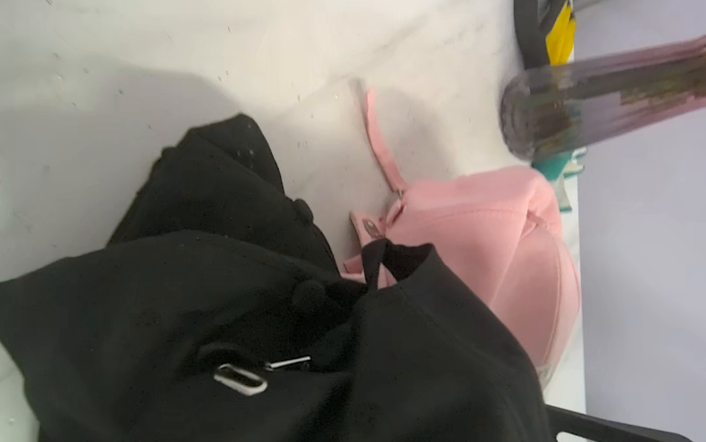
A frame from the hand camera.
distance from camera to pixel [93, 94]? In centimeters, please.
22.8
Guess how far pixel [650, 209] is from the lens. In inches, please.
29.5
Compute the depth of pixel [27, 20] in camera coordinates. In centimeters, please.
20.7
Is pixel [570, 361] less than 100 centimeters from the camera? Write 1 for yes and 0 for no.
1
